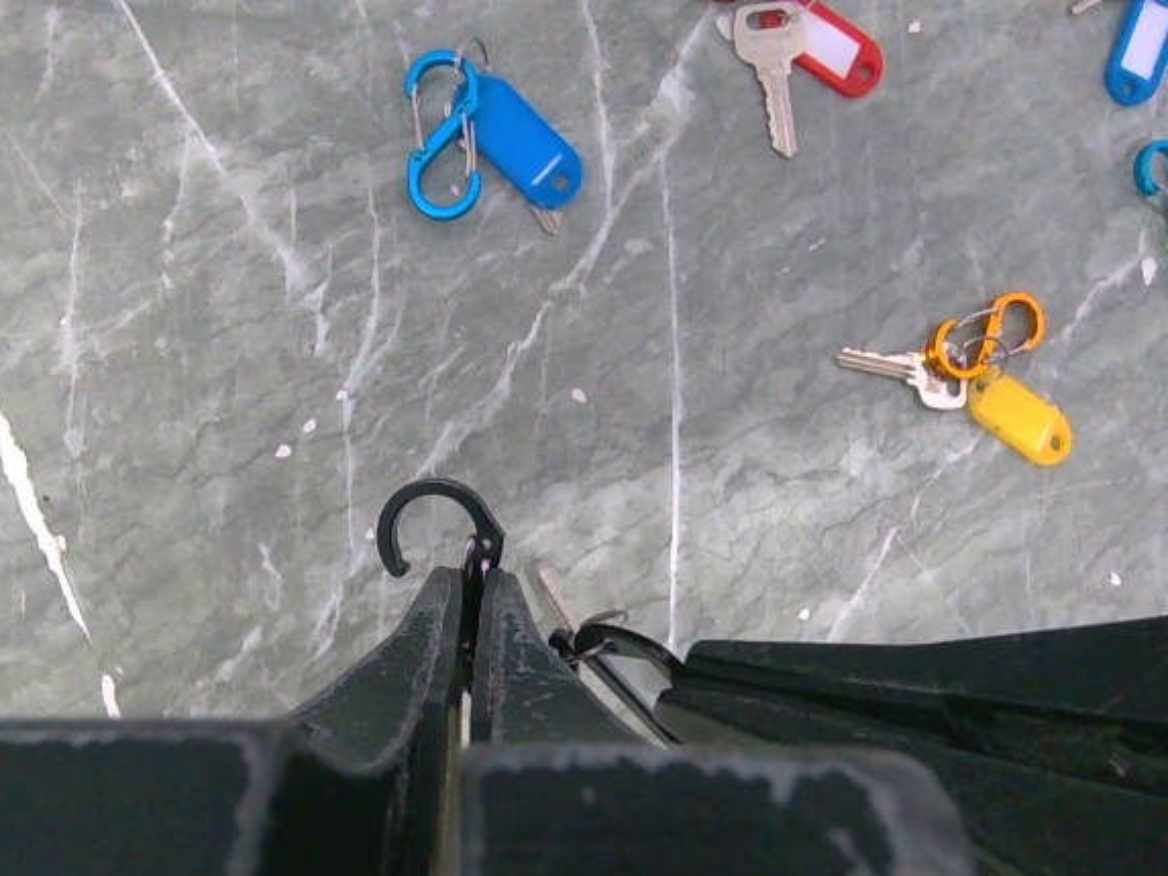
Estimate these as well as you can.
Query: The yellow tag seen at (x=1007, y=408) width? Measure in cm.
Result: 2.1 centimeters.
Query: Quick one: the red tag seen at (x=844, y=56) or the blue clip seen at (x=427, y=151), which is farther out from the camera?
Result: The red tag.
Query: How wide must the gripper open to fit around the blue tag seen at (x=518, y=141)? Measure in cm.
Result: 2.2 centimeters.
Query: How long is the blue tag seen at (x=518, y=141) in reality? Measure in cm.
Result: 4.0 centimeters.
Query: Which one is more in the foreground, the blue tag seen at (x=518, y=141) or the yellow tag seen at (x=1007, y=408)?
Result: The blue tag.
